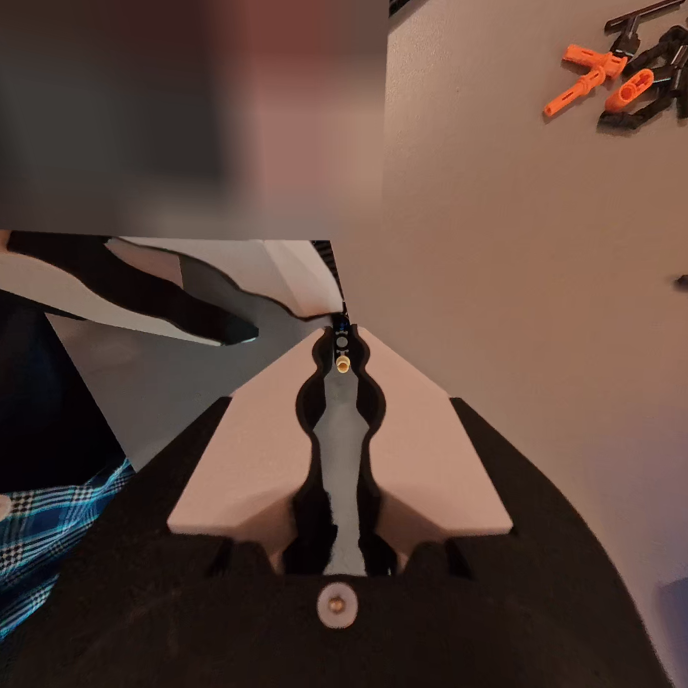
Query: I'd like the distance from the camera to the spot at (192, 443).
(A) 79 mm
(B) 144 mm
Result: A
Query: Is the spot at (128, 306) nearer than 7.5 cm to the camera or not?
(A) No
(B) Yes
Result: A
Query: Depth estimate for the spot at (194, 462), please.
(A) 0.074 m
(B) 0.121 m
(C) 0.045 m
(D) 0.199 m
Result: A
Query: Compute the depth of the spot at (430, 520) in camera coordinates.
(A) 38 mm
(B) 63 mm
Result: B
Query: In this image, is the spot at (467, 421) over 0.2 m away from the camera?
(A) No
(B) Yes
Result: A
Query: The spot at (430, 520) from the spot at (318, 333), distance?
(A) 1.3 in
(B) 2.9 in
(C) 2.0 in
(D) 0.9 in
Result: B
